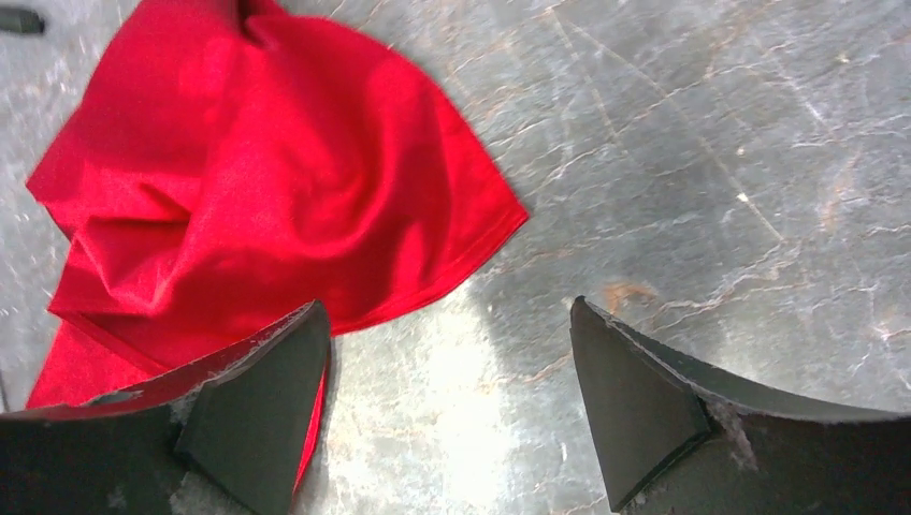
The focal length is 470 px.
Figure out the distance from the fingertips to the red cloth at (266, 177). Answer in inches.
roughly 3.3 in
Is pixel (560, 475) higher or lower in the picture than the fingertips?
lower
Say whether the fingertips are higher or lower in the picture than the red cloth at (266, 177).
lower
